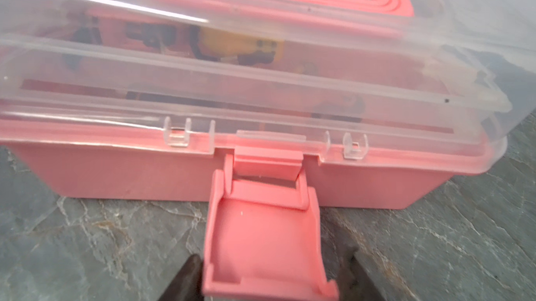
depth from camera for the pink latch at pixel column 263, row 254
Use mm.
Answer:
97mm
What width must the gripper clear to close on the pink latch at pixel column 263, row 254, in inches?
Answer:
1.7in
